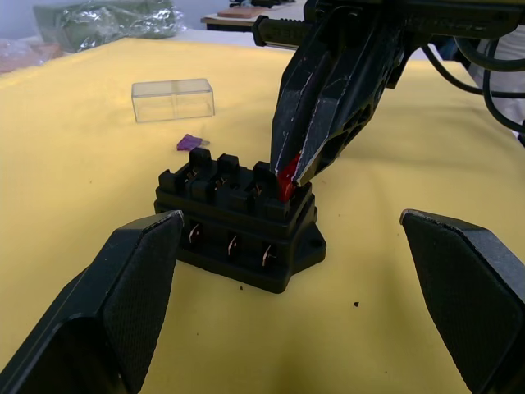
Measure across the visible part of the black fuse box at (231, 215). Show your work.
Actual span ≈ 7.4 cm
Endpoints: (156, 190), (325, 246)
Span in the image = √((325 − 156)² + (246 − 190)²) = 178 px
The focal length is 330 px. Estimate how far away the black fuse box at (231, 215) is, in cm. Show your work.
Depth = focal length × actual span ÷ span in the image = 330 × 7.4 ÷ 178 = 13.7 cm
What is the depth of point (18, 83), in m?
0.351
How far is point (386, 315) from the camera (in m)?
0.113
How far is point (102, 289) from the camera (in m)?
0.060
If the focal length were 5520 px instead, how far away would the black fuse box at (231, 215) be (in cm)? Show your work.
Depth = focal length × actual span ÷ span in the image = 5520 × 7.4 ÷ 178 = 229.5 cm
